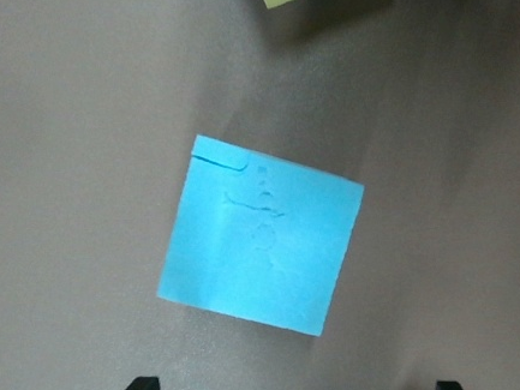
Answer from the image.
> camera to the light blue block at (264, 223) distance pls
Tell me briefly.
The camera is separated from the light blue block at (264, 223) by 16.5 centimetres.
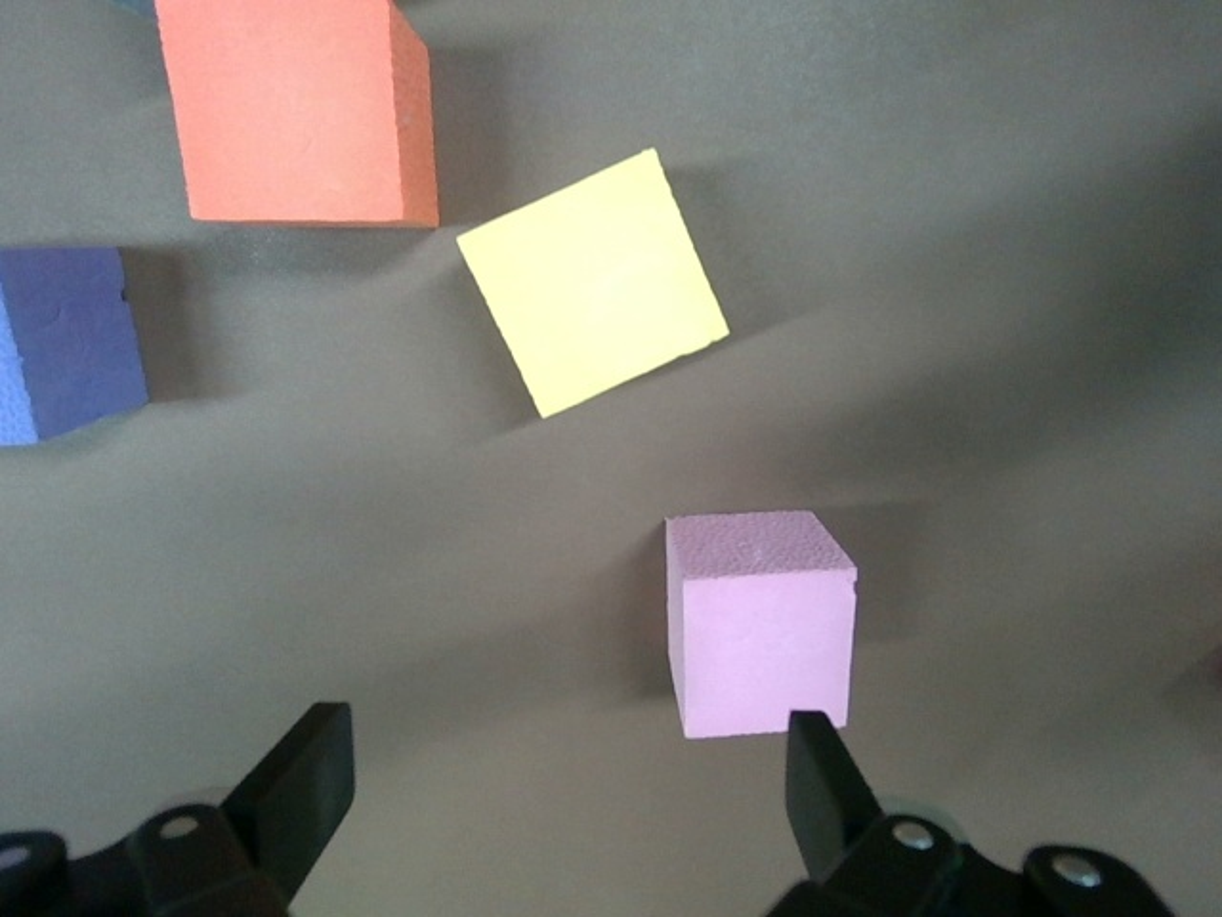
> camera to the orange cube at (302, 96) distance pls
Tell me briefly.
The camera is separated from the orange cube at (302, 96) by 20.4 centimetres.
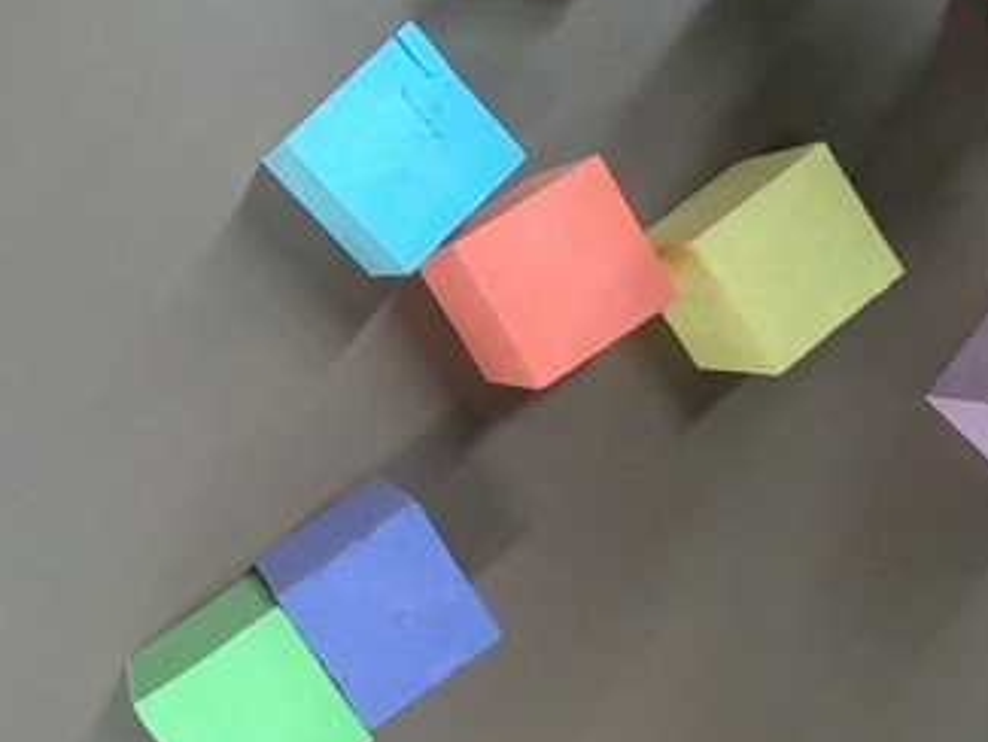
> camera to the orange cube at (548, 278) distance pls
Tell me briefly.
The camera is separated from the orange cube at (548, 278) by 40.9 centimetres.
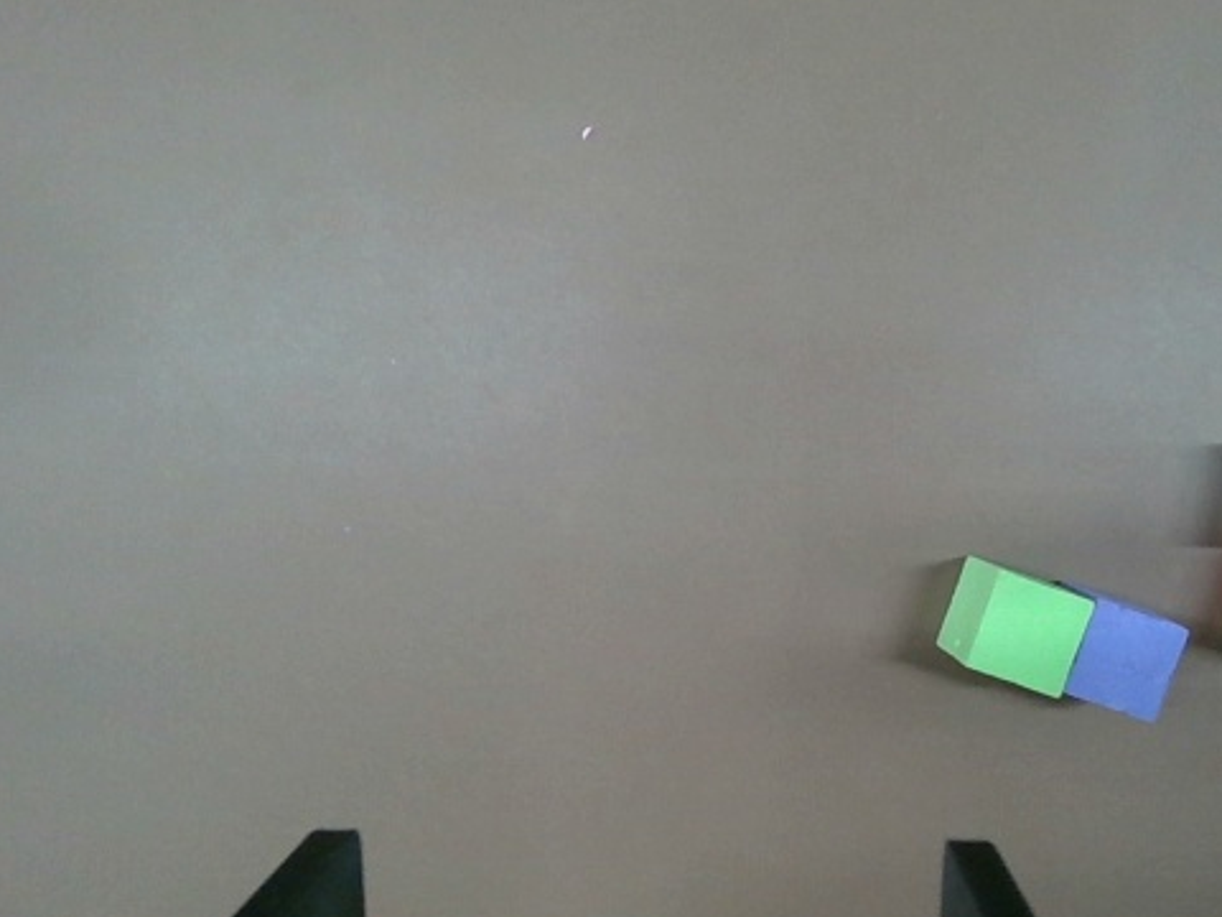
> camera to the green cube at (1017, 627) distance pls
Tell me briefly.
The camera is separated from the green cube at (1017, 627) by 56.6 centimetres.
